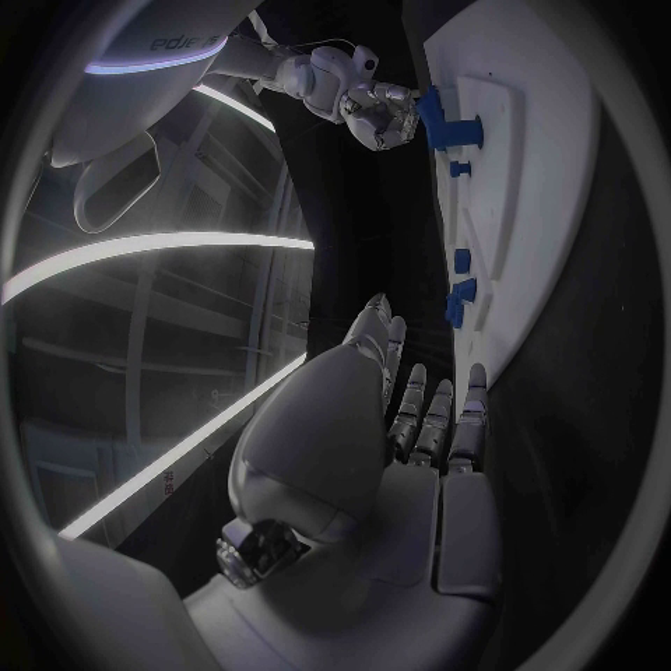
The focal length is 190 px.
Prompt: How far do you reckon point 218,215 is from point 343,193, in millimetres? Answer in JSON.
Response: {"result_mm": 1925}

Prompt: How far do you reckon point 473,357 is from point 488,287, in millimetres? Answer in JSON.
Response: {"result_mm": 79}

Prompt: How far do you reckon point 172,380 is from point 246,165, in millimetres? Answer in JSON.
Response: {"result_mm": 2707}

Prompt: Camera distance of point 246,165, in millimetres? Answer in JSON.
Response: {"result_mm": 2338}

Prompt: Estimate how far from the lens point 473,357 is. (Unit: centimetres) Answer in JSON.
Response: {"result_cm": 17.6}

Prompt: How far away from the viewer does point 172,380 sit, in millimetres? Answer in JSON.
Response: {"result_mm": 1638}

